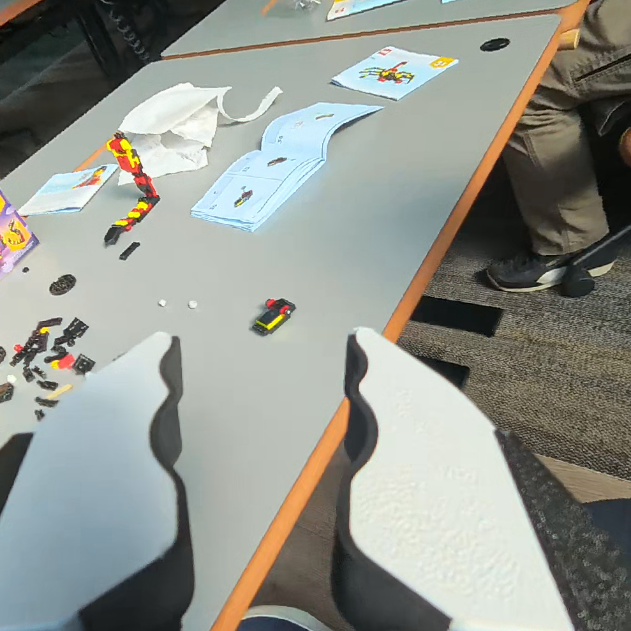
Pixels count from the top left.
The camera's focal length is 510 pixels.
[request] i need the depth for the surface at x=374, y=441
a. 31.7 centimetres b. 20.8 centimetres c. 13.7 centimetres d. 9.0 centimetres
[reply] d.
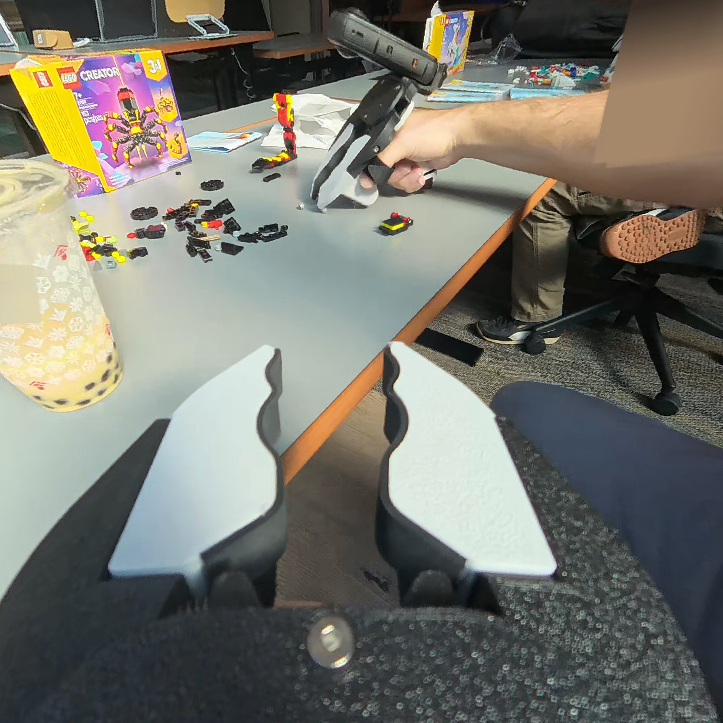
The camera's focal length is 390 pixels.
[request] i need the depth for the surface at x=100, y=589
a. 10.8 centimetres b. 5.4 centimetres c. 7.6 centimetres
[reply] b.
